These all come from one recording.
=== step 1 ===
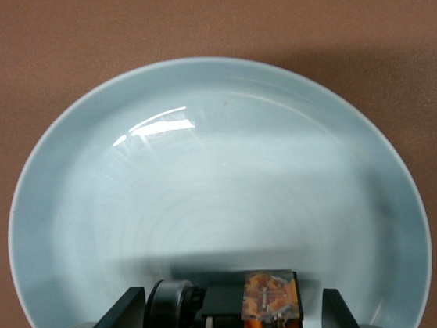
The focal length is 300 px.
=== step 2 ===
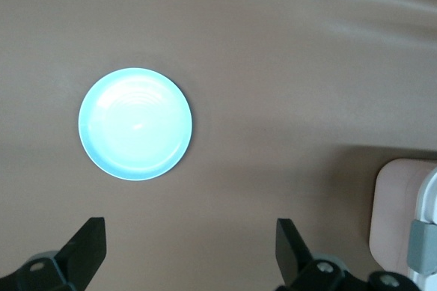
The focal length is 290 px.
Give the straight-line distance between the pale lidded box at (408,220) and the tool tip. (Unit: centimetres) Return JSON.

{"value_cm": 37.4}

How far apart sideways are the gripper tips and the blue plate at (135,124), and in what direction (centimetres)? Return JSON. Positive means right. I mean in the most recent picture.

{"right_cm": -11.3}

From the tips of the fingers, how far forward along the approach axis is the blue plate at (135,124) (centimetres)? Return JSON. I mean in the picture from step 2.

{"value_cm": 32.9}

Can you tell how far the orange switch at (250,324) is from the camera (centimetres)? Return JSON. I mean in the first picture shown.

{"value_cm": 12.1}

